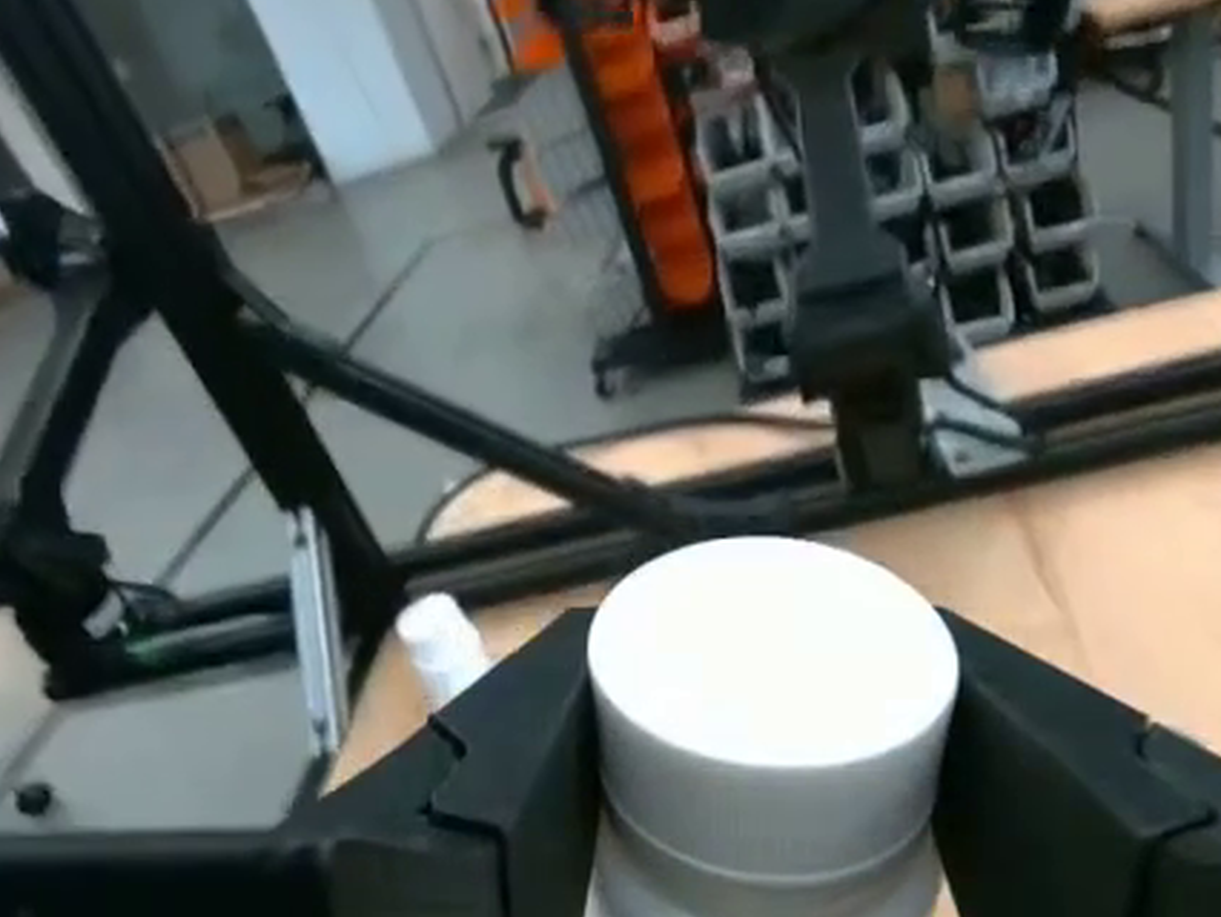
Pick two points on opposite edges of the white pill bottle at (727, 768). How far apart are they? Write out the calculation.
Real size ≈ 3.0 cm
Endpoints: (602, 767), (937, 770)
Size in the image = √((937 − 602)² + (770 − 767)²) = 335 px
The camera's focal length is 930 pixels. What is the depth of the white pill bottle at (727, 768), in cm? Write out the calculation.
Depth = focal length × real size ÷ size in the image = 930 × 3.0 ÷ 335 = 8.3 cm
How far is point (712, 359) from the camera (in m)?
2.574
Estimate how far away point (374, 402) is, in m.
0.551
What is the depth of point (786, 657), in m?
0.086
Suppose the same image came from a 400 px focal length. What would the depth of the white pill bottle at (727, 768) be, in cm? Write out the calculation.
Depth = focal length × real size ÷ size in the image = 400 × 3.0 ÷ 335 = 3.6 cm
